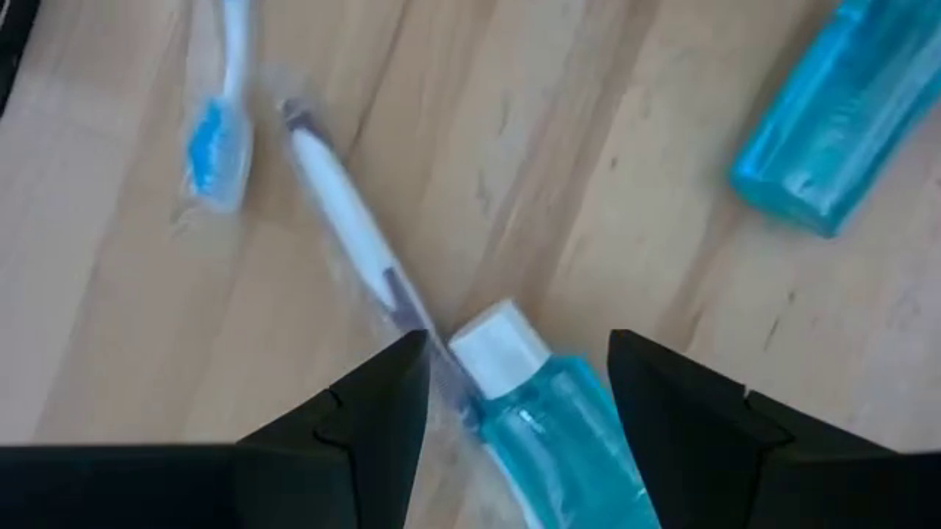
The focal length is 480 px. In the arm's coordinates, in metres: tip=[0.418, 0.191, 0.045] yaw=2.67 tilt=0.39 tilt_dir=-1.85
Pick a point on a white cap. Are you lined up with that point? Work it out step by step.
White cap: pixel (500, 346)
Going straight down, the gripper lands at: (517, 335)
Offset right in the image ≈ -0.005 m
Offset up in the image ≈ -0.003 m
Image right, in the arm's axes = (cos(yaw), sin(yaw)) = (cos(2.67), sin(2.67)) = (-0.891, 0.454)
Image up, in the arm's axes = (-sin(yaw), cos(yaw)) = (-0.454, -0.891)
Move = offset right × image right + offset up × image up = -0.005 × (-0.891, 0.454) + (-0.003) × (-0.454, -0.891) = (0.006, 0.000) m
Target = tip + move = (0.418, 0.191) + (0.006, 0.000) = (0.424, 0.191) m
Length of the move = √(0.006² + 0.000²) = 0.006 m
Lined up (within 0.02 m)? 0.006 < 0.02, so yes
